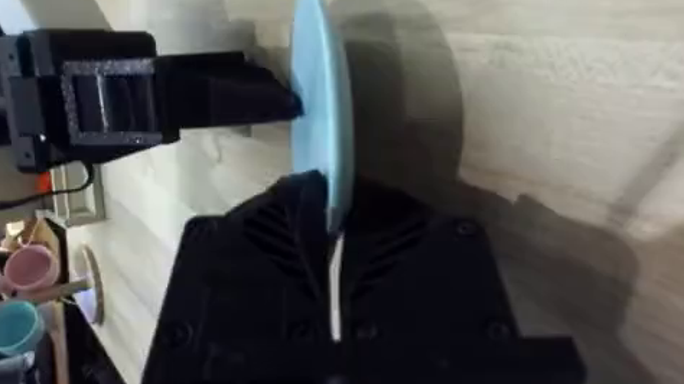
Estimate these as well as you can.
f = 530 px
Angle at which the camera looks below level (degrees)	38°
